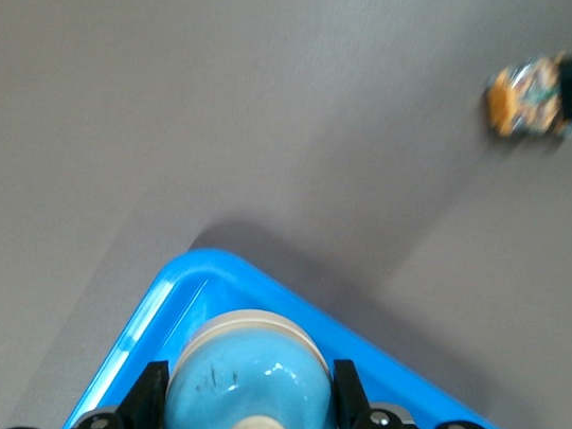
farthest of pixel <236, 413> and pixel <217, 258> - pixel <217, 258>
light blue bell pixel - <250, 397>
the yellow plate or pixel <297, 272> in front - not visible
